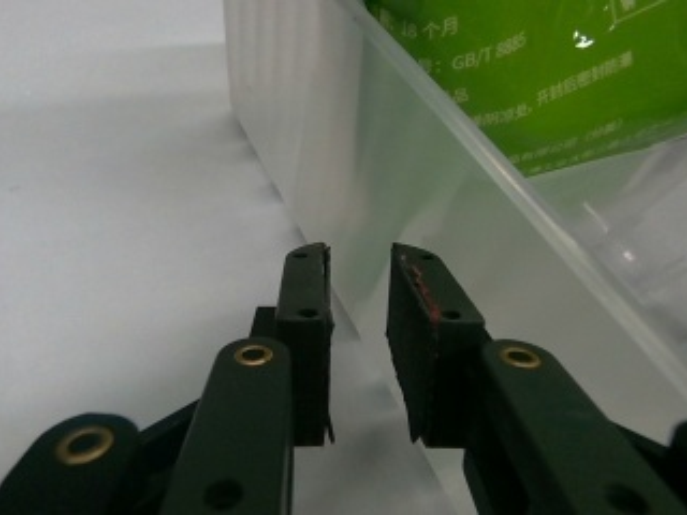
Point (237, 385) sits 0.063 metres from the camera.
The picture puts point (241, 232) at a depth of 0.174 metres.
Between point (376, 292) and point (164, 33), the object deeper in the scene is point (164, 33).
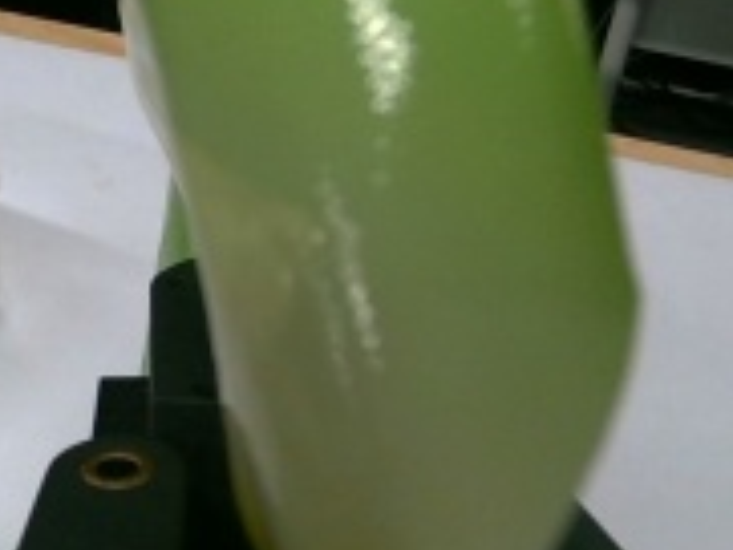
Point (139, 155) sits 0.400 metres from the camera.
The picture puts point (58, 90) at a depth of 0.450 metres.
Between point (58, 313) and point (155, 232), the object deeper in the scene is point (155, 232).
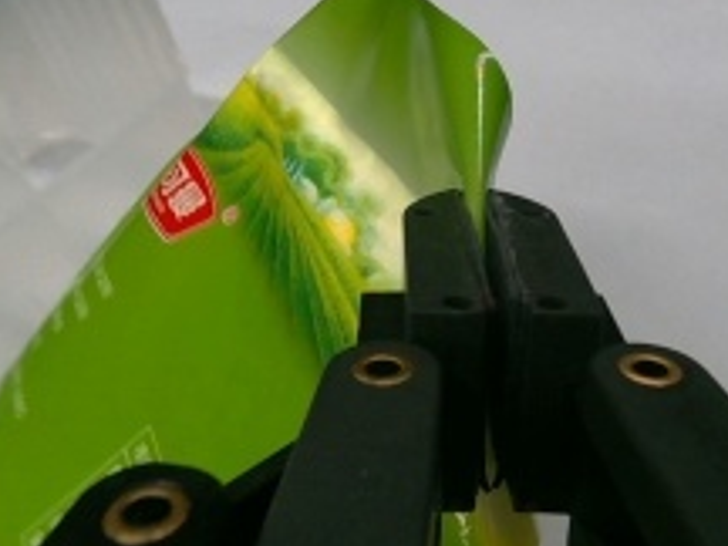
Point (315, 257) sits 0.140 metres from the camera.
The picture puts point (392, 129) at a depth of 0.137 metres.
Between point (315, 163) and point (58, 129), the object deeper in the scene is point (58, 129).
